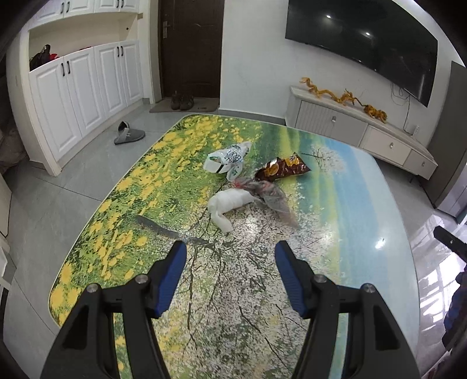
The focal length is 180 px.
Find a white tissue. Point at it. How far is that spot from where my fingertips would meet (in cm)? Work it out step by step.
Where the fingertips would meet: pixel (230, 243), depth ≈ 13.1 cm
White tissue: pixel (226, 200), depth ≈ 23.4 cm
Forward = object depth - fingertip depth = 23.4 - 13.1 = 10.3 cm
Right of the fingertips ≈ -0.6 cm
Down from the fingertips ≈ -2.9 cm
Straight-line distance = sqrt(forward^2 + right^2 + down^2) = sqrt(10.3^2 + (-0.6)^2 + (-2.9)^2) = 10.7 cm
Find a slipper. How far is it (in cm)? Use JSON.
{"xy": [127, 134], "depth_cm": 122.8}
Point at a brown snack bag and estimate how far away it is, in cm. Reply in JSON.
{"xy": [276, 169], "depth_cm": 28.9}
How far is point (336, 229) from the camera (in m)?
0.24
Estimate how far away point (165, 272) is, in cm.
8.0
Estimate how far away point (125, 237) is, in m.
0.21
